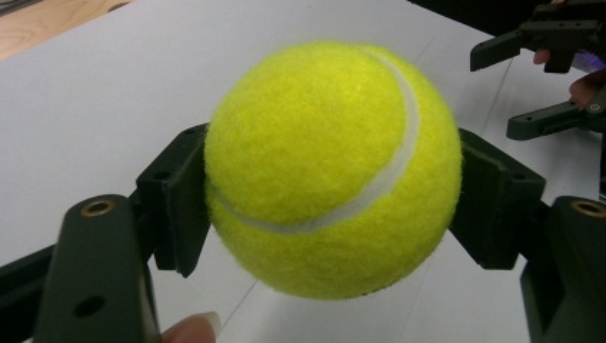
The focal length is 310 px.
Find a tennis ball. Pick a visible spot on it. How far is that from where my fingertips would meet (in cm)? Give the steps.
Where the fingertips would meet: pixel (316, 158), depth ≈ 10.8 cm
Tennis ball: pixel (333, 147), depth ≈ 6.4 cm
Forward = object depth - fingertip depth = 6.4 - 10.8 = -4.4 cm
Right of the fingertips ≈ 0.2 cm
Down from the fingertips ≈ 0.0 cm
Straight-line distance = sqrt(forward^2 + right^2 + down^2) = sqrt((-4.4)^2 + 0.2^2 + 0.0^2) = 4.4 cm
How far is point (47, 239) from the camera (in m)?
0.194
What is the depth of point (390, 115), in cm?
6.6
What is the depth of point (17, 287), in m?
0.066
